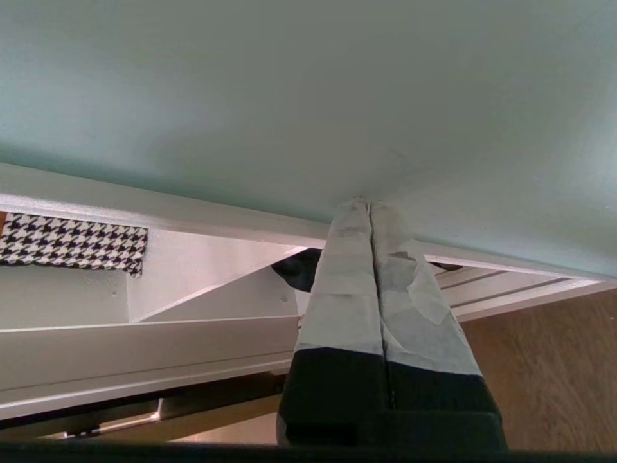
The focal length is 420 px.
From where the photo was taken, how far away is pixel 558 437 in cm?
72.5

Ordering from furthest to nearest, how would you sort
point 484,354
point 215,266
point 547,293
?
point 484,354 > point 547,293 > point 215,266

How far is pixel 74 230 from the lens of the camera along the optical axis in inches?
25.88

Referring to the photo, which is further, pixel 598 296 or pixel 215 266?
pixel 598 296

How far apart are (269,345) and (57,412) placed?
1.460ft

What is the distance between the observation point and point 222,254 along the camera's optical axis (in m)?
0.580

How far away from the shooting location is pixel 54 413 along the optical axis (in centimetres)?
78.2

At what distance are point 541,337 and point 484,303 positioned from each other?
0.128 metres

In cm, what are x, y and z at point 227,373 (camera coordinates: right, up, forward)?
(-18.0, -31.6, 92.4)

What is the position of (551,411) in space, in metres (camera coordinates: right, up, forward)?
(0.453, -0.335, 0.738)

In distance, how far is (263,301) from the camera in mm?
1017

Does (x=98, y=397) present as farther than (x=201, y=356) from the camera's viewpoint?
No

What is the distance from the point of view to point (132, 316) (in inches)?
29.43

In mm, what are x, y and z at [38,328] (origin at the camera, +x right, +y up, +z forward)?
(-430, -155, 670)

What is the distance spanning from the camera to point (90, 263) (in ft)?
2.249

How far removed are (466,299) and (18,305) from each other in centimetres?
77.9

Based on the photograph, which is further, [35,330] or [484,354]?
[484,354]

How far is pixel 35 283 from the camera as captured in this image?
0.681m

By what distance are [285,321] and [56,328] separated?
0.527 meters

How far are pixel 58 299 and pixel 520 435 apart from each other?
0.874m

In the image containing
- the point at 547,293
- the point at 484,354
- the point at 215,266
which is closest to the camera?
the point at 215,266

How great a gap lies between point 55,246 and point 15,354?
7.05 inches

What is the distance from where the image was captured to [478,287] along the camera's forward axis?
0.786 metres
